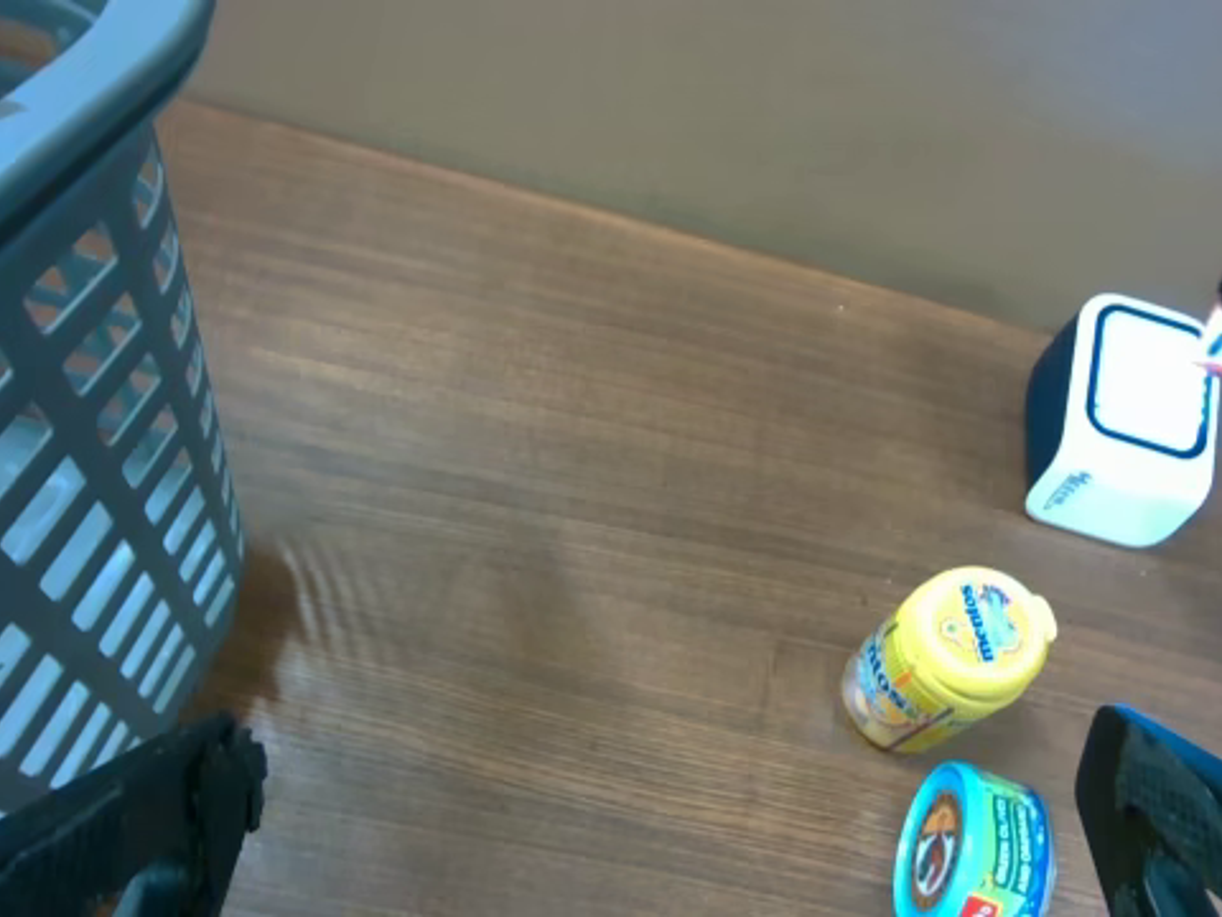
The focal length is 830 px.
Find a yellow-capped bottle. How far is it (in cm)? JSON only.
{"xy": [948, 663], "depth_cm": 32.9}
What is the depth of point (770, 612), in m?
0.431
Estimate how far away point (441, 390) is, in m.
0.473
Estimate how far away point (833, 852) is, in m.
0.370
